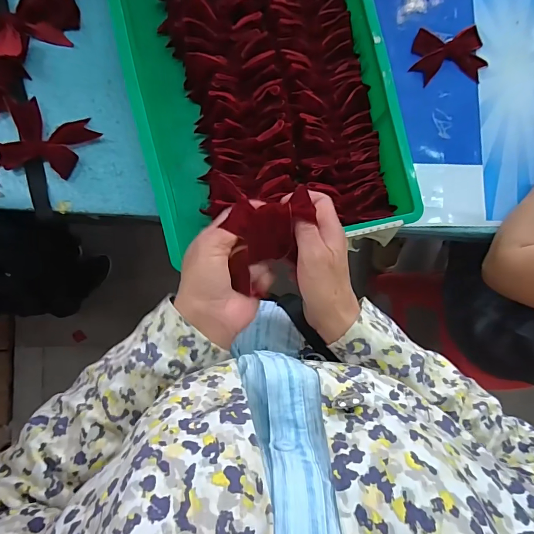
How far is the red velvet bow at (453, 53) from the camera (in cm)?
65.2
